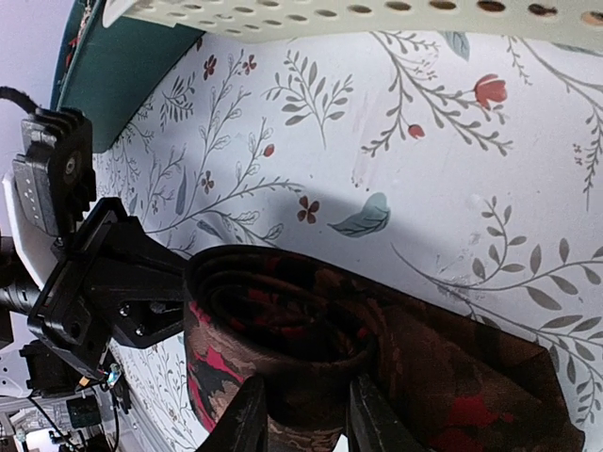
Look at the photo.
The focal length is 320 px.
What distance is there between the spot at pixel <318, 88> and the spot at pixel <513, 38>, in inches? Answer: That's roughly 3.3in.
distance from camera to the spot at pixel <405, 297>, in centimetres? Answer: About 11.1cm from the camera.
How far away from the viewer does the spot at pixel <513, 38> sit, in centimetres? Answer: The camera is 7.9cm from the spot at pixel <513, 38>.
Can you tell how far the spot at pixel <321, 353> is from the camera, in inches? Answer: About 4.1in.
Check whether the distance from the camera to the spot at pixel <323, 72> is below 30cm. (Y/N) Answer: Y.
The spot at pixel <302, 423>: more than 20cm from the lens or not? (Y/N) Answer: N.
